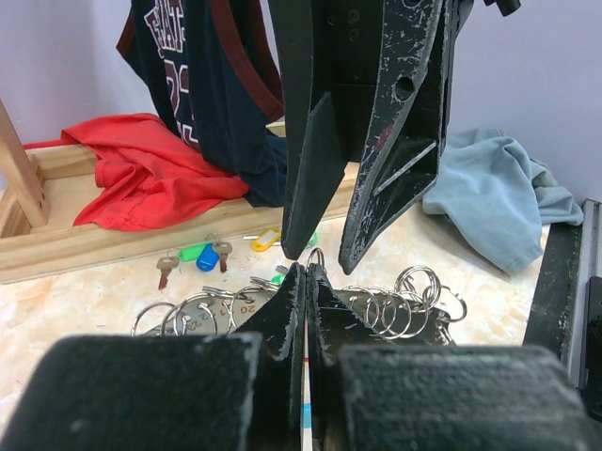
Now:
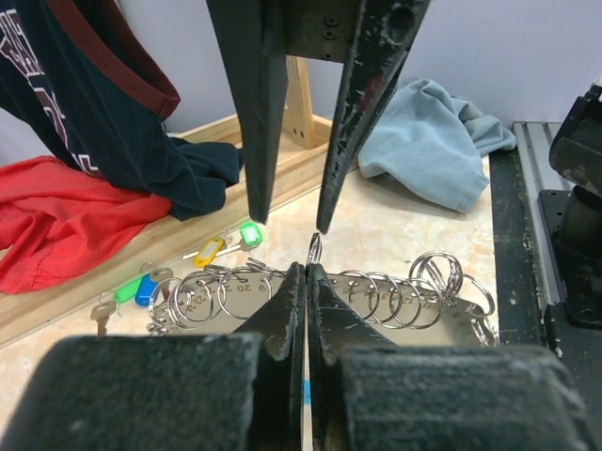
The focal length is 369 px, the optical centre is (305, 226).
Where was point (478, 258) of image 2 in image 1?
[510, 321]
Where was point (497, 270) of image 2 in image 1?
[525, 337]
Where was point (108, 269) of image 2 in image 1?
[181, 229]
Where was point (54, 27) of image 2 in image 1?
[209, 27]
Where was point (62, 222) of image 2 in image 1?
[157, 179]
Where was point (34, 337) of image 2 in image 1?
[108, 268]
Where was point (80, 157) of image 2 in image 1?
[184, 126]
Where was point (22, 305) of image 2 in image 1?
[108, 239]
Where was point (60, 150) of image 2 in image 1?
[167, 115]
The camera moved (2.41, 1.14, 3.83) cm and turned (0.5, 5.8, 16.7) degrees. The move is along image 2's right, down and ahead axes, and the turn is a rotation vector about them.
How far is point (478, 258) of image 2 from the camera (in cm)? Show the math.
Same point in image 1: (510, 321)
Lens distortion: small
Without the rotation = (510, 321) rotated by (-0.5, -5.8, -16.7) degrees = (482, 265)
Disparity in y = 265 - 258 = 7 px, too small to triangulate
Depth: about 37.8 cm
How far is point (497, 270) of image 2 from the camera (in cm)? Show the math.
Same point in image 1: (525, 337)
Lens distortion: small
Without the rotation = (525, 337) rotated by (-0.5, -5.8, -16.7) degrees = (499, 275)
Disparity in y = 275 - 270 = 5 px, too small to triangulate
Depth: about 38.1 cm
